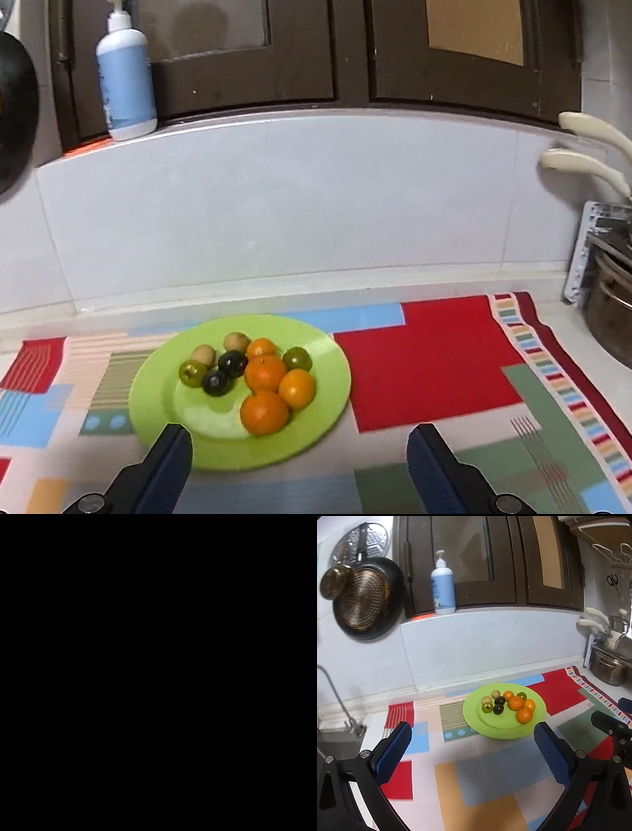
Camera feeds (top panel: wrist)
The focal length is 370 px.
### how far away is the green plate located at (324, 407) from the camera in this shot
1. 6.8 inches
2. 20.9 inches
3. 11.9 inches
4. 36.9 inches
3

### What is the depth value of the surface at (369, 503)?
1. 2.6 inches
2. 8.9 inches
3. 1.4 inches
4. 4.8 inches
2

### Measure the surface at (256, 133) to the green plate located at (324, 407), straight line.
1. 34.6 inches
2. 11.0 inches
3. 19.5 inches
2

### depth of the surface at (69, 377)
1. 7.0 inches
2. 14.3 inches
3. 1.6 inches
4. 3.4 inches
2

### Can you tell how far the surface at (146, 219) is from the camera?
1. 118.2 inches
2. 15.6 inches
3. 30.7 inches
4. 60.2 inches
2

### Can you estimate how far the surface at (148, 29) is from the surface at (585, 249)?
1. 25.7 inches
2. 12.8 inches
1

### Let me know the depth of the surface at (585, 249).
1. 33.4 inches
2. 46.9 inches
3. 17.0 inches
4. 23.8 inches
3

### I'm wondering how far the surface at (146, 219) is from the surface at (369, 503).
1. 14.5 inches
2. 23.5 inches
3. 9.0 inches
1

